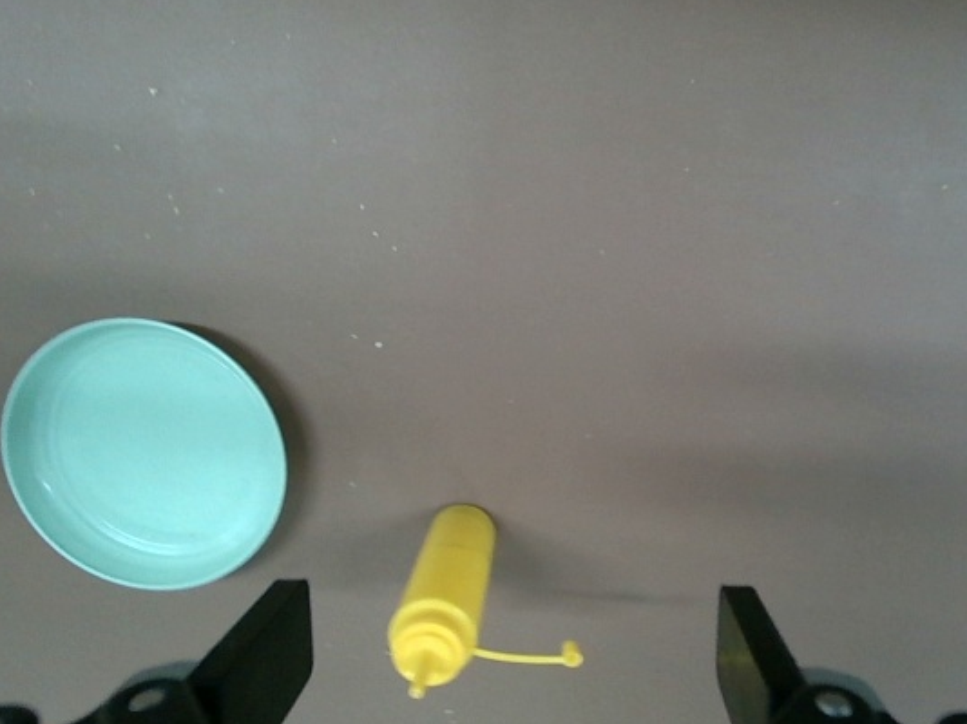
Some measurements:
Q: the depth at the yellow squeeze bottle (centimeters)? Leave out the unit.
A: 37.8
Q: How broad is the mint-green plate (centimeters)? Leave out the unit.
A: 19.8
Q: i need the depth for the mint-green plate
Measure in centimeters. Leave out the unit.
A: 50.6
